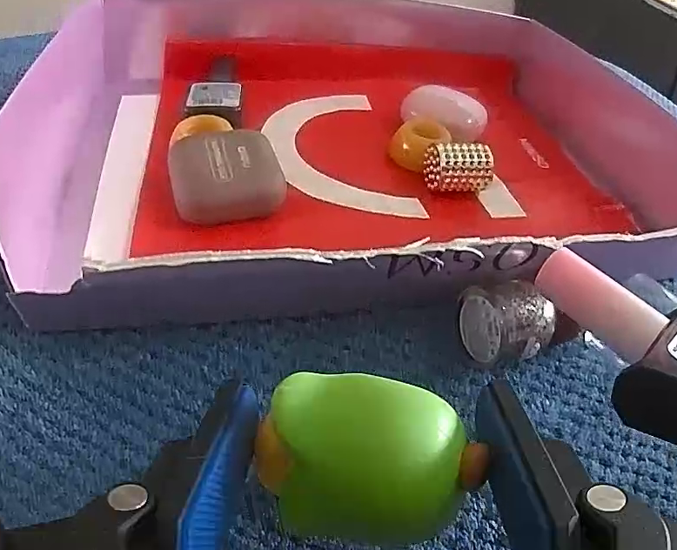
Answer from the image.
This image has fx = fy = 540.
Out of the surface at column 209, row 48 and the surface at column 634, row 41, which one is the farther away?
the surface at column 634, row 41

Depth of the surface at column 137, row 109 from the viewer in meters?
0.297 metres

How far into the scene is the surface at column 84, row 231, counting from the camera in meters?
0.210 metres

Is the surface at column 643, row 208 set back farther from the camera than the surface at column 383, row 399? True or false?
true

Depth to the surface at column 256, row 248, please. (in meters)
0.216 metres

